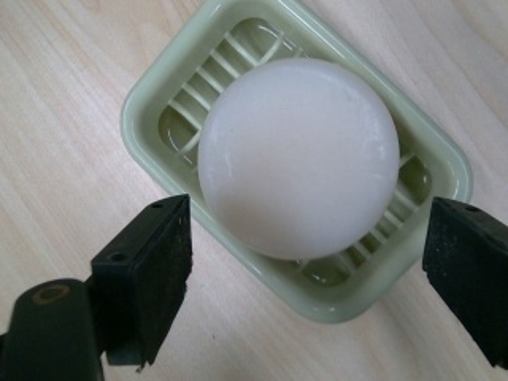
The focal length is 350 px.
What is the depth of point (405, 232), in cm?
13.1
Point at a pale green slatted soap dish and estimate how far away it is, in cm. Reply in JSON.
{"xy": [240, 34], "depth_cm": 13.5}
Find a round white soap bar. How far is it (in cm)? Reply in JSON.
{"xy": [299, 153], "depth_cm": 10.5}
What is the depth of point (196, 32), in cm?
12.7
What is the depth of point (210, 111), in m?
0.111
